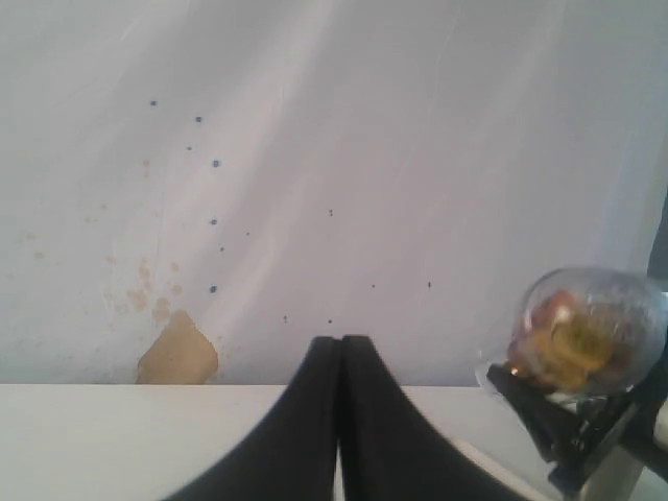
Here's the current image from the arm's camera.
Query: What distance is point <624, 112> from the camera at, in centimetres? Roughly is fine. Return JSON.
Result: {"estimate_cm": 84}
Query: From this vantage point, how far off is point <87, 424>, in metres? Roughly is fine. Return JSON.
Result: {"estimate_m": 0.65}
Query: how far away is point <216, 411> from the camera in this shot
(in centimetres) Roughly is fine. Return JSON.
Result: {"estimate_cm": 71}
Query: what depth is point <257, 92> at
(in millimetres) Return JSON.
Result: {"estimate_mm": 704}
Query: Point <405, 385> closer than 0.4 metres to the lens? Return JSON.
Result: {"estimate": false}
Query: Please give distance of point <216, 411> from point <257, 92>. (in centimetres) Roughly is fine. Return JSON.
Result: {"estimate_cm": 44}
